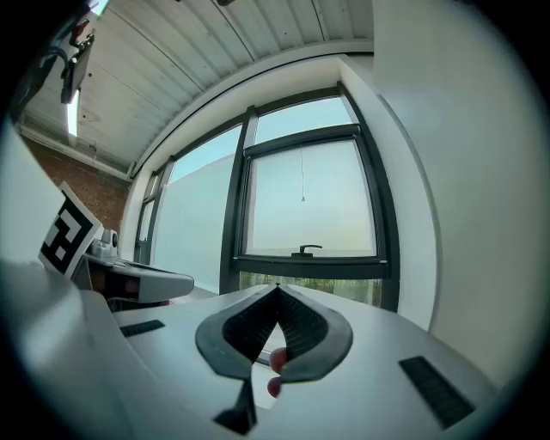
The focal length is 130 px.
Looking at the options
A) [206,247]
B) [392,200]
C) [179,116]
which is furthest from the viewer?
[179,116]

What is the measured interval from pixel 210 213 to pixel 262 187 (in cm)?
52.7

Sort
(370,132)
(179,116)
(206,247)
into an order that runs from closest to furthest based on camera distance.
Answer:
1. (370,132)
2. (206,247)
3. (179,116)

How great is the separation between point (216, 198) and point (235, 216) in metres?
0.403

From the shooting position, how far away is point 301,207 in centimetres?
78.6

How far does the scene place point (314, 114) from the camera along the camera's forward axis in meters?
0.948

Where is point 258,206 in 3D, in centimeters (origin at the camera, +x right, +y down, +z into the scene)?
(-13.2, -10.4, 90.2)

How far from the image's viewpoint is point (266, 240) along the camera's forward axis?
819 mm

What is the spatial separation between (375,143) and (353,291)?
2.780 feet

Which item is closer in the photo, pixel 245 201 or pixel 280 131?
pixel 245 201

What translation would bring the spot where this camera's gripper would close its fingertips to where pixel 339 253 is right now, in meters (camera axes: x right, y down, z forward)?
(0.344, 0.117, 0.539)

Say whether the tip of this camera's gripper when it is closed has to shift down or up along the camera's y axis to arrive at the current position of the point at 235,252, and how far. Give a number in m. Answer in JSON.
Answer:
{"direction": "down", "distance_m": 0.143}

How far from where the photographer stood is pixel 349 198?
0.690 metres

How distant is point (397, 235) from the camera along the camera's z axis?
46.0 centimetres

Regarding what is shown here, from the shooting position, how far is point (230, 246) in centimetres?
78.0

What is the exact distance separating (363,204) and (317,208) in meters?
0.266

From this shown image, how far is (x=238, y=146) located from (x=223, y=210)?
1.808 feet

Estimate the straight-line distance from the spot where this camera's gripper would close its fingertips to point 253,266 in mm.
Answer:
684

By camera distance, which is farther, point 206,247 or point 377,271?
point 206,247

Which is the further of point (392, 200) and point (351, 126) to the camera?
point (351, 126)

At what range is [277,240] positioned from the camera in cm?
79.3

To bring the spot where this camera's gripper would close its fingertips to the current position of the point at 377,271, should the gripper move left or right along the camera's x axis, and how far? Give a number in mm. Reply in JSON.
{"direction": "right", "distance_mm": 482}

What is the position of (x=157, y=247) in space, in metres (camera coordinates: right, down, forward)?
(-1.655, 0.357, 1.407)

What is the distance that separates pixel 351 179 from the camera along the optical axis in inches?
27.86

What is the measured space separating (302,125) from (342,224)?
0.902 metres

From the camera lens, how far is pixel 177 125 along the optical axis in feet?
4.162

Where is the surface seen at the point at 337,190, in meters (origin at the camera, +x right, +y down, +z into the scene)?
(0.363, -0.187, 0.727)
